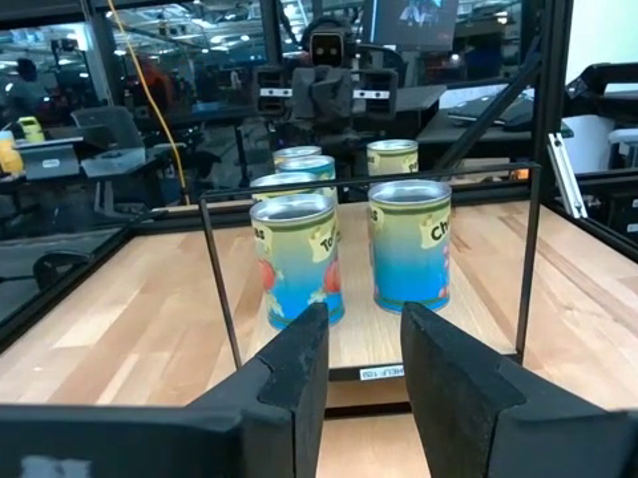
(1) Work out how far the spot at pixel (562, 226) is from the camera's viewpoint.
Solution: Roughly 62.5 centimetres from the viewpoint.
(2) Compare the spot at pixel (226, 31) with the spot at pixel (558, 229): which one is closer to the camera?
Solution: The spot at pixel (558, 229) is nearer the lens.
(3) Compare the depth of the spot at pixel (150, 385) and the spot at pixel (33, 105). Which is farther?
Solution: The spot at pixel (33, 105) lies farther out.
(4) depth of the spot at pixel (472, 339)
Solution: It's roughly 8.2 centimetres from the lens.
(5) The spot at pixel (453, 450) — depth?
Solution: I'd estimate 7.2 centimetres.
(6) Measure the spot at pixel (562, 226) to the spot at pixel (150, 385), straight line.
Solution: About 58.3 centimetres, straight-line.
